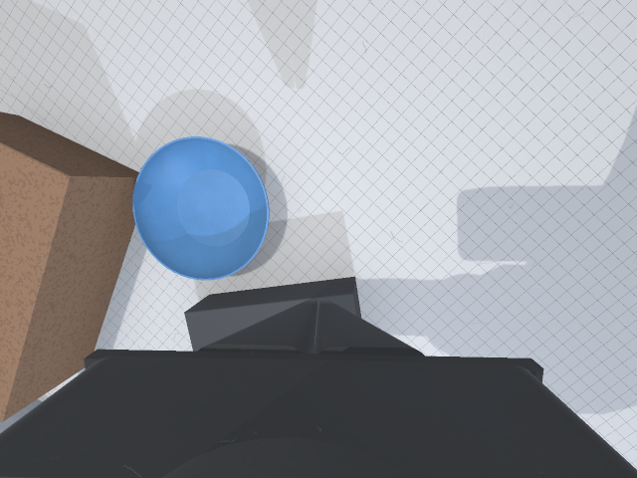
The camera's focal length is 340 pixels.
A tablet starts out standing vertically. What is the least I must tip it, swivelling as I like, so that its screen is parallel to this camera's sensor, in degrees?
78°
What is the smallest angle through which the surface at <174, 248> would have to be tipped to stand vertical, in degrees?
46°
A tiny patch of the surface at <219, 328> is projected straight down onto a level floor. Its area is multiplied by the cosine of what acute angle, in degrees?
0°
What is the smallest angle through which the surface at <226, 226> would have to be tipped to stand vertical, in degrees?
90°
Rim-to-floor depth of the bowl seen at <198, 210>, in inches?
0.8 inches
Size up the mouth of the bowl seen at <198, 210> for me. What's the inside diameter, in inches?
3.7 inches
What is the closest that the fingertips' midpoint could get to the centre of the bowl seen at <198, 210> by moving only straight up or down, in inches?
3.8 inches
